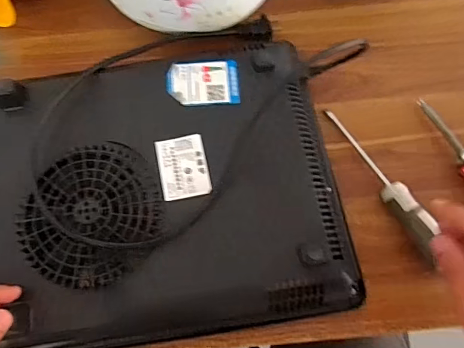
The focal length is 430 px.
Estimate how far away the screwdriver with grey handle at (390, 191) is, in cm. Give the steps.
Opposite edges: (325, 110), (435, 267)
Real size ≈ 18.3 cm
Size in pixels = sqrt((435 - 325)^2 + (267 - 110)^2) = 192 px
Depth = focal length * real size / size in pixels = 430 * 18.3 / 192 = 41.0 cm
